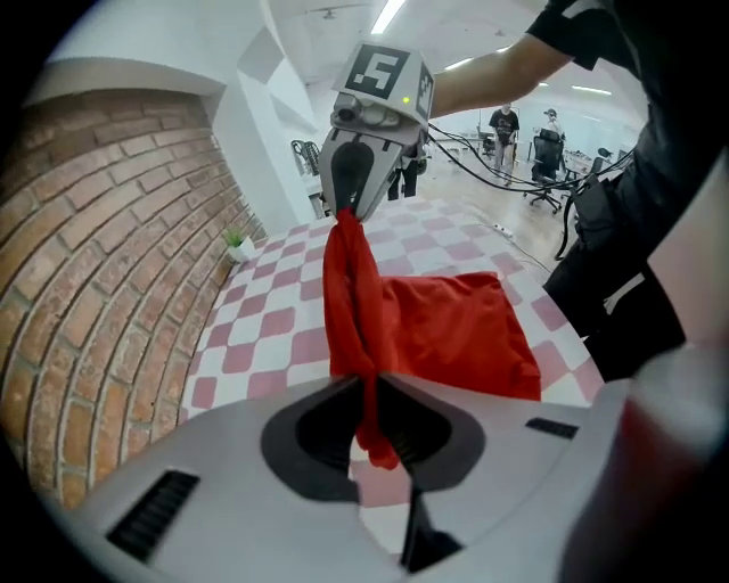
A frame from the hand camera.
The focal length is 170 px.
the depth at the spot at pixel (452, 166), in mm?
The spot at pixel (452, 166) sits about 3386 mm away.
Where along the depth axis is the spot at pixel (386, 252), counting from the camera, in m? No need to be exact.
Roughly 0.41 m from the viewpoint.
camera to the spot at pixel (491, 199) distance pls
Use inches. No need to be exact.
Roughly 80 in from the viewpoint.
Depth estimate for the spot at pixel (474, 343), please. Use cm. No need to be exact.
It's 20 cm away.
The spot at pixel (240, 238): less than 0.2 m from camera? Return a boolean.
false
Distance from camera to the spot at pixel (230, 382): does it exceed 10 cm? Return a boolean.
true
